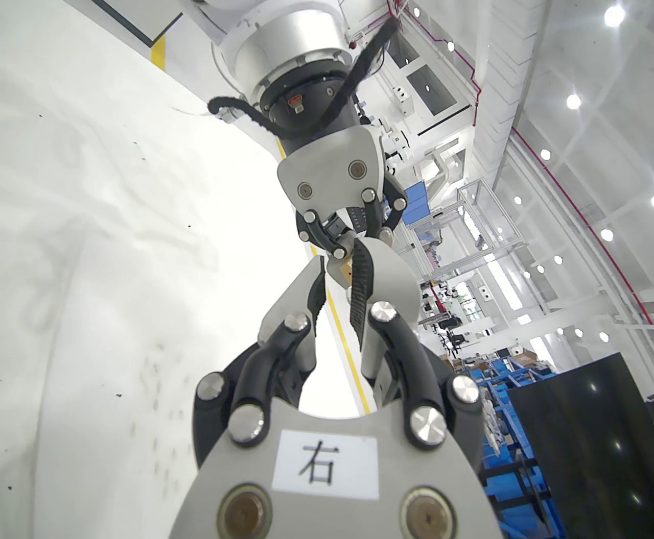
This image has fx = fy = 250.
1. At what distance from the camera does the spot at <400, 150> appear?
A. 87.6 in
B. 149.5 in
B.
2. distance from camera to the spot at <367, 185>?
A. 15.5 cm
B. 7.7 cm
A.
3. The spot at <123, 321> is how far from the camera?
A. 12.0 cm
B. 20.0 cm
B.
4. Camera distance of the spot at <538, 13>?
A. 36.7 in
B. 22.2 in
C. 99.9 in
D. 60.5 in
C.
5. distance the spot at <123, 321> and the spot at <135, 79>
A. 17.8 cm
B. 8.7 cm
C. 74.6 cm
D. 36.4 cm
D.
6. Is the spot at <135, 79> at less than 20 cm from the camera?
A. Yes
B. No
B.
